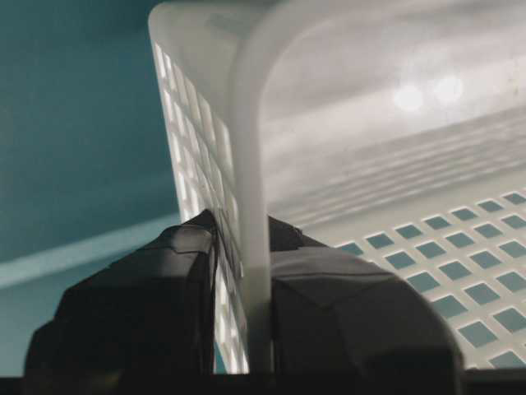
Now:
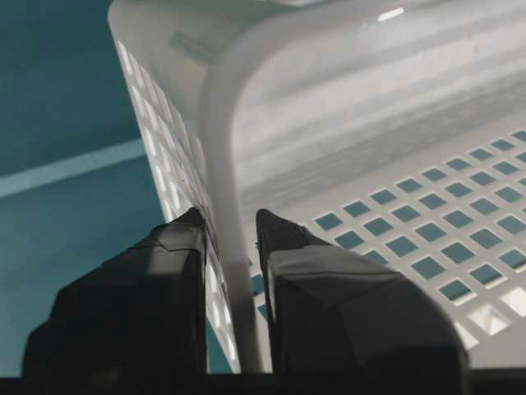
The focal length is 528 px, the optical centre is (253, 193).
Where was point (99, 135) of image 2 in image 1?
[143, 207]
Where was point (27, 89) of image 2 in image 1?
[54, 151]
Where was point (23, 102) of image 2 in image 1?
[48, 168]
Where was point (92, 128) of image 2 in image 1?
[134, 199]
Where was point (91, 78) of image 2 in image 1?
[137, 137]
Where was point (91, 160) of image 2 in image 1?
[131, 237]
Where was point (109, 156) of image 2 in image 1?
[154, 232]
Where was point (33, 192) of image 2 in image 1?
[56, 277]
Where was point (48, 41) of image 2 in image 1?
[84, 91]
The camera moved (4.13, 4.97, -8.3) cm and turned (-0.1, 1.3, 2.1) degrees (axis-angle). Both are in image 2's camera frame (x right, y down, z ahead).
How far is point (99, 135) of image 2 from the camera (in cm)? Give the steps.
Same point in image 1: (143, 207)
Lens distortion: small
Without the rotation = (143, 207) rotated by (0.1, -1.3, -2.1) degrees = (131, 210)
Disparity in y = 210 - 135 = 75 px
Pixels from centre = 210 - 193 = 17 px
Depth = (focal length * move down - pixels from centre * move ahead) / disparity = (528 * 4.97 - 17 * (-8.3)) / 75 = (2624.16 - (-141.1)) / 75 = 2765.26 / 75 = 36.9 cm
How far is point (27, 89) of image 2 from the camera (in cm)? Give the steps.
Same point in image 1: (54, 151)
Lens distortion: small
Without the rotation = (54, 151) rotated by (0.1, -1.3, -2.1) degrees = (39, 157)
Disparity in y = 157 - 89 = 68 px
Pixels from centre = 157 - 193 = -36 px
Depth = (focal length * move down - pixels from centre * move ahead) / disparity = (528 * 4.97 - (-36) * (-8.3)) / 68 = (2624.16 - 298.8) / 68 = 2325.36 / 68 = 34.2 cm
